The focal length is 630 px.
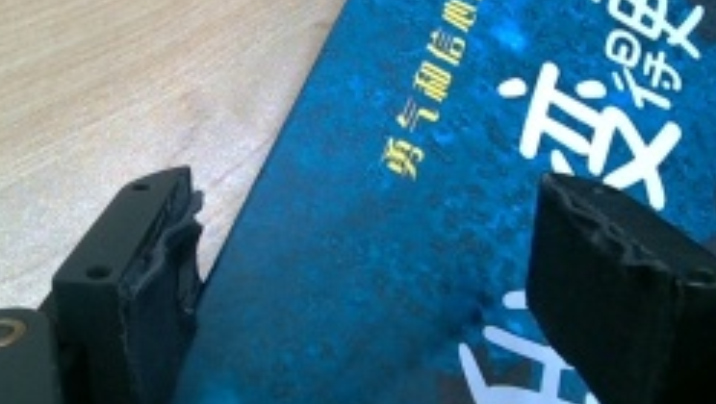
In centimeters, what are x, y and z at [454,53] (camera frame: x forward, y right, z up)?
(13.0, 1.9, 3.0)

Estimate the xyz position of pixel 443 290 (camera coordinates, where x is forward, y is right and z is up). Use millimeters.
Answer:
(112, 15, -16)

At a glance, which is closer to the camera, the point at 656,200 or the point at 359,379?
the point at 359,379

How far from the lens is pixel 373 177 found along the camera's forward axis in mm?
115

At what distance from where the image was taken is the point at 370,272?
0.356 feet

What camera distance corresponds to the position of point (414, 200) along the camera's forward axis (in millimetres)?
116

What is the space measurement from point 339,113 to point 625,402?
0.067 metres

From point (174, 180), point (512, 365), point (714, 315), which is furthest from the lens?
point (512, 365)

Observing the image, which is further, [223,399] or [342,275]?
[342,275]

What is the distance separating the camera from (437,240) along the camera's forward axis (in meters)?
0.115

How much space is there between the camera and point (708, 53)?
15.5 centimetres

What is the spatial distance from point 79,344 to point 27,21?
0.096m

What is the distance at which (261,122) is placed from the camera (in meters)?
0.143

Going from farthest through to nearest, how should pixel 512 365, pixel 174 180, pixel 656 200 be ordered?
pixel 656 200 > pixel 512 365 > pixel 174 180

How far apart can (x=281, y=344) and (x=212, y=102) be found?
0.065m

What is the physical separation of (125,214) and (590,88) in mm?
103

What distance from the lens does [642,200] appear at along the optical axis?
0.133m

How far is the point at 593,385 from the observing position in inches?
3.24

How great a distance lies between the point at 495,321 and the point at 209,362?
5.3cm

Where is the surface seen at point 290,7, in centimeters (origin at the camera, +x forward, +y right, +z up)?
(15.6, -1.7, 4.9)

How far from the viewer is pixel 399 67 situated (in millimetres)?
125

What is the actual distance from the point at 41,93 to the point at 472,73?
0.090 metres
